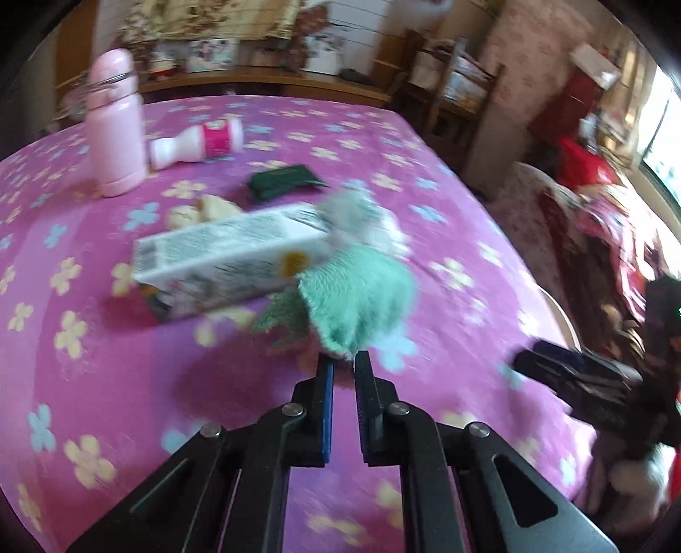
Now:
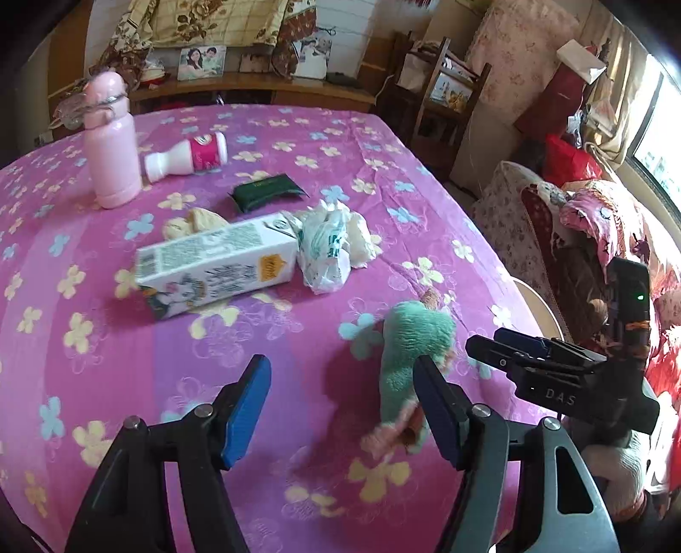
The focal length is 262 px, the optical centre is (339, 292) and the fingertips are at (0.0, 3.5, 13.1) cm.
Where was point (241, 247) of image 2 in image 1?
[259, 240]
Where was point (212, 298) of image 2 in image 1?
[223, 299]
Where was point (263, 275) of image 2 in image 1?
[282, 273]
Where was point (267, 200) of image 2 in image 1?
[284, 191]
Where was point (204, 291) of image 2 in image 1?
[214, 290]
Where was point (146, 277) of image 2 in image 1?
[147, 272]
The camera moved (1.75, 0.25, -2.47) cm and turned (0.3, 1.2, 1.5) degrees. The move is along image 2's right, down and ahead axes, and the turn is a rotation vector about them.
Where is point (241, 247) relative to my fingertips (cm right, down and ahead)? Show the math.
Same point in image 1: (259, 240)
Lens distortion: too large to triangulate
Depth ≈ 16.7 cm
Right of the camera ≈ -6.7 cm
Down from the camera ≈ -3.0 cm
From the fingertips = (right, down, depth) - fingertips = (-6.7, -3.0, 16.7) - (0.0, 3.5, 13.1) = (-6.7, -6.5, 3.6) cm
Between the fingers? no
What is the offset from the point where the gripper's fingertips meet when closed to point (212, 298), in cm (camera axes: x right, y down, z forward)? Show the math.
Same point in image 1: (223, 299)
Lens distortion: small
Corrected for the turn = (223, 299) rotated by (-0.3, -1.2, -1.5) degrees = (217, 304)
Disparity in y = 304 - 298 = 6 px, too small to triangulate
Depth ≈ 18.0 cm
Right of the camera ≈ -9.6 cm
Down from the camera ≈ 0.5 cm
From the fingertips = (right, down, depth) - fingertips = (-9.6, 0.5, 18.0) - (0.0, 3.5, 13.1) = (-9.6, -3.0, 4.9) cm
Between the fingers? no
